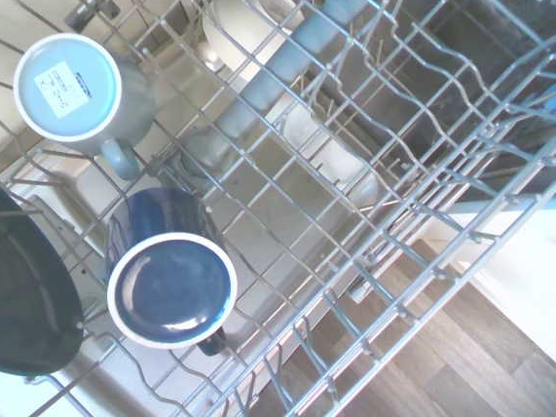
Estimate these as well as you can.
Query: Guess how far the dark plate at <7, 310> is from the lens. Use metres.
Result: About 0.408 m from the camera.
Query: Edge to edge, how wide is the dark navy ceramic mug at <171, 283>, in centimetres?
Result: The dark navy ceramic mug at <171, 283>: about 7.9 cm.
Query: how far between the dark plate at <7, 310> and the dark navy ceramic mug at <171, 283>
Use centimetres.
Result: roughly 12.2 cm
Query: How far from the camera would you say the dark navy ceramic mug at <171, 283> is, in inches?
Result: Somewhere near 15.1 in.
